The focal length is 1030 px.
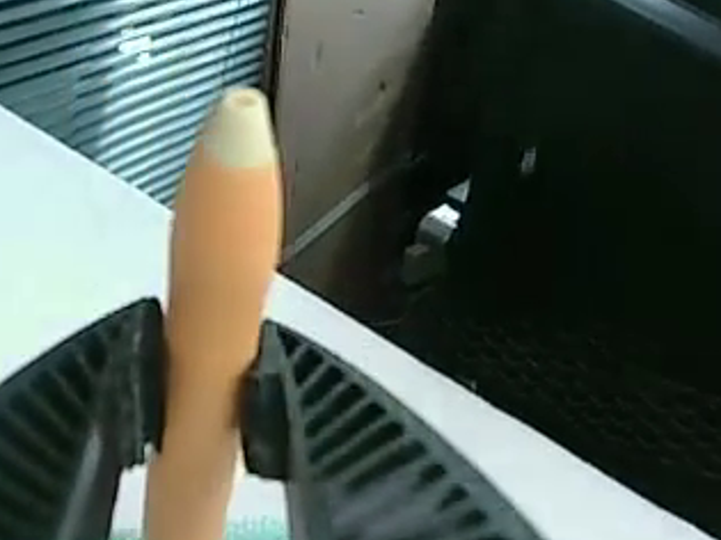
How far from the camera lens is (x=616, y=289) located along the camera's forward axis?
70.4 cm

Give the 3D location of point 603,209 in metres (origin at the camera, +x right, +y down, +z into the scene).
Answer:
(0.151, -0.039, 0.670)

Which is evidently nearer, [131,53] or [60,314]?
[60,314]

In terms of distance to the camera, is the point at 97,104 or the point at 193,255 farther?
the point at 97,104

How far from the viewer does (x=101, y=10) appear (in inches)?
40.23

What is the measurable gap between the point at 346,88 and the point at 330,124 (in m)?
0.051

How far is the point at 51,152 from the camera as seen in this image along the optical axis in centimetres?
61.9

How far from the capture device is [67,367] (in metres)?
0.117

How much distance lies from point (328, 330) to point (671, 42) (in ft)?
0.794

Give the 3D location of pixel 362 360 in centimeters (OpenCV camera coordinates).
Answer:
(0.1, 4.6, 53.7)

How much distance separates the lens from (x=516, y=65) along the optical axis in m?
0.650

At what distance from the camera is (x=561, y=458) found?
52.1cm

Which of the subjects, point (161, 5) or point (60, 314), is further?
point (161, 5)

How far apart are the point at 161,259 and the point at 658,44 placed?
294 mm

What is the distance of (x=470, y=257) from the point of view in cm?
78.8

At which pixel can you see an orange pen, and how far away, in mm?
(218, 266), 123 mm

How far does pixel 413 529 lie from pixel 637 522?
43.1cm

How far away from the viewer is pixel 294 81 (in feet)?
3.905

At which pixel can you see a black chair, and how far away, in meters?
(680, 312), 0.681 meters
